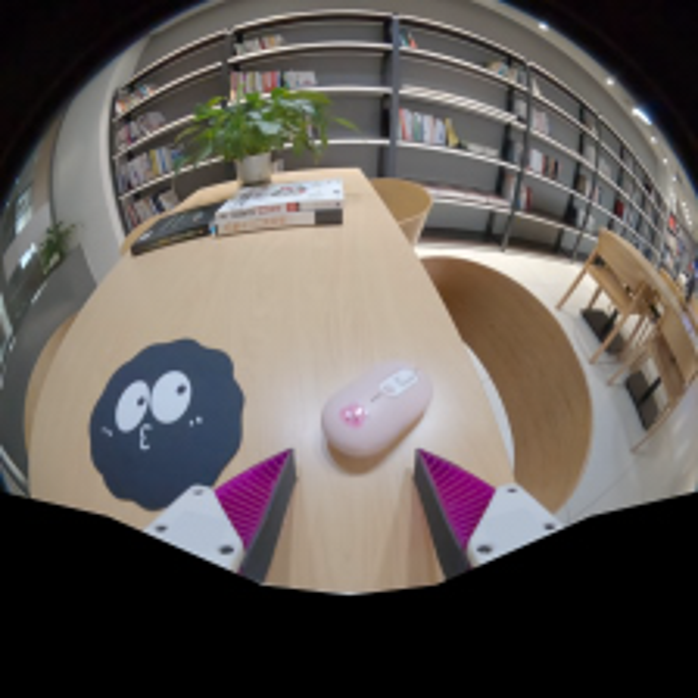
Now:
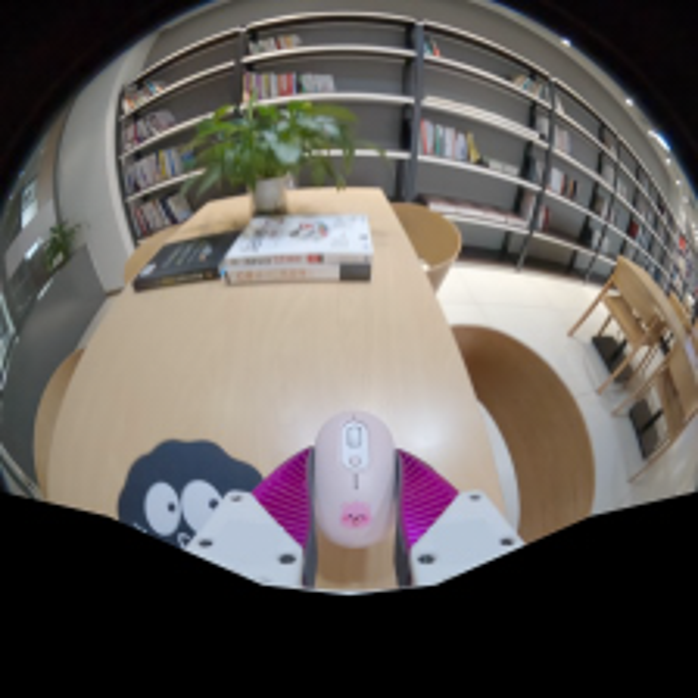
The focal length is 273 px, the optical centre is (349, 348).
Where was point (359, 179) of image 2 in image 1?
[340, 162]
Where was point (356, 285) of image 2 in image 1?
[330, 227]
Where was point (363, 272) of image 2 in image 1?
[335, 217]
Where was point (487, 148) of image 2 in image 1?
[466, 132]
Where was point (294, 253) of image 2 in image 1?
[275, 204]
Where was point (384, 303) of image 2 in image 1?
[355, 238]
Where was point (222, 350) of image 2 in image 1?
[209, 277]
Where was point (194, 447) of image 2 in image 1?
[176, 345]
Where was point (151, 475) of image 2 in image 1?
[131, 377]
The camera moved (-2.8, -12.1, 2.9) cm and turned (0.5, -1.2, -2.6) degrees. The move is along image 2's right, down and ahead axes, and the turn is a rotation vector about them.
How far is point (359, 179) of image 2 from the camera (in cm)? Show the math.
Match in image 1: (340, 162)
Lens distortion: too large to triangulate
Depth by eye ≈ 175.2 cm
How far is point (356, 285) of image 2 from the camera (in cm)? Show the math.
Match in image 1: (330, 227)
Lens distortion: too large to triangulate
Depth by eye ≈ 46.8 cm
